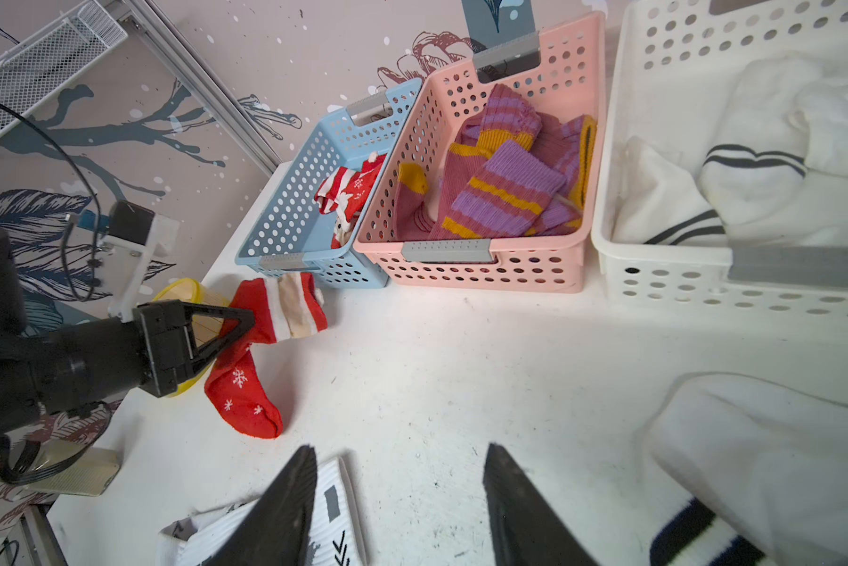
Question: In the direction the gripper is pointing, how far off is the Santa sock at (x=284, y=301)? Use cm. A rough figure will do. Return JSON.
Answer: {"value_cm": 24}

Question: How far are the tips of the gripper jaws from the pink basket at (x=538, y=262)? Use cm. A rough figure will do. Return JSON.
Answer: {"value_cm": 20}

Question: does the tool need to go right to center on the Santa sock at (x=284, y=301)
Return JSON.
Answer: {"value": false}

